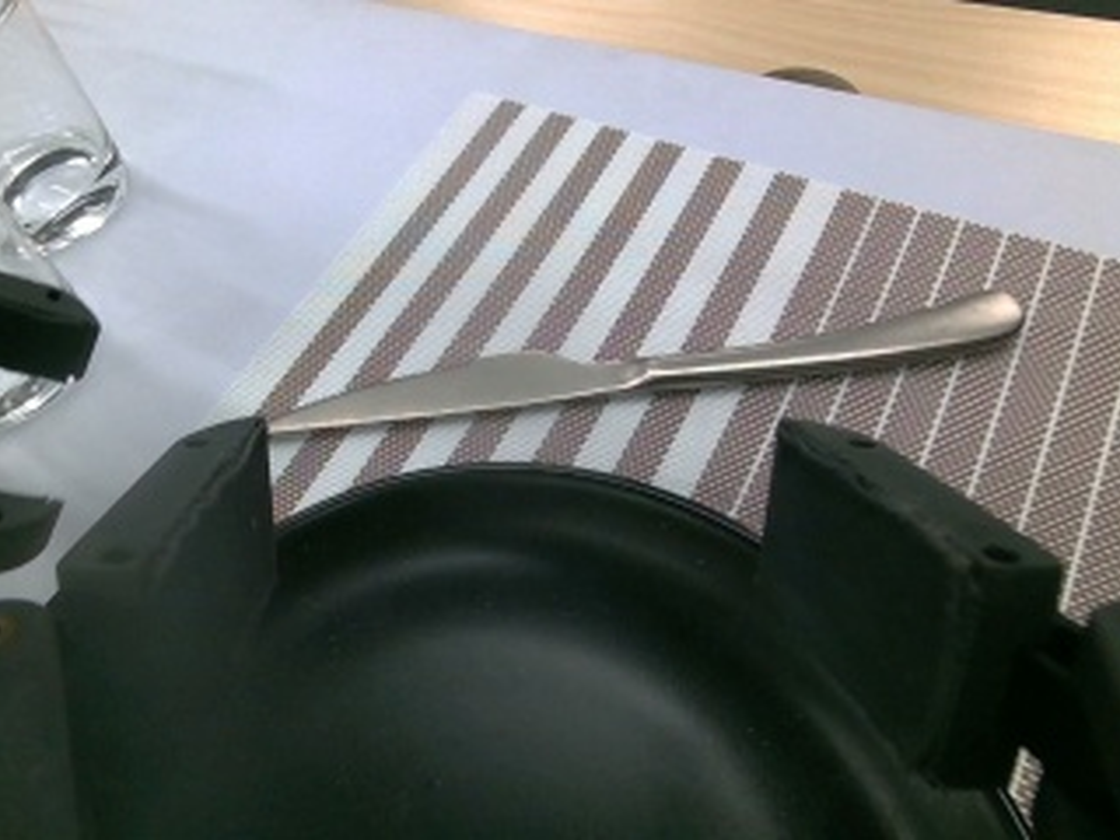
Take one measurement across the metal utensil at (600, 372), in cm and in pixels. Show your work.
Real size ≈ 22.2 cm
Edge pixels: (286, 414), (1018, 318)
Size in the image = √((1018 - 286)² + (414 - 318)²) = 738 px
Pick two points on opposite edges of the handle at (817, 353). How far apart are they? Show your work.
Real size ≈ 10.8 cm
Edge pixels: (650, 387), (1020, 312)
Size in the image = √((1020 - 650)² + (387 - 312)²) = 378 px
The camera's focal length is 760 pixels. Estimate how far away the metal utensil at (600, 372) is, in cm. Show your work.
Depth = focal length · real size / size in the image = 760 · 22.2 / 738 = 22.9 cm
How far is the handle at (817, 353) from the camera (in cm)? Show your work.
Depth = focal length · real size / size in the image = 760 · 10.8 / 378 = 21.7 cm
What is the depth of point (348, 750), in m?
0.19
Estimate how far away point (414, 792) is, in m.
0.18
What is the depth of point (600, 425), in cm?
22.9
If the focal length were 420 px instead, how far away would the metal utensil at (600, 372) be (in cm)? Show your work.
Depth = focal length · real size / size in the image = 420 · 22.2 / 738 = 12.6 cm
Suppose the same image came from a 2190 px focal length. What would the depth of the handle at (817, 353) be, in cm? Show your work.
Depth = focal length · real size / size in the image = 2190 · 10.8 / 378 = 62.6 cm
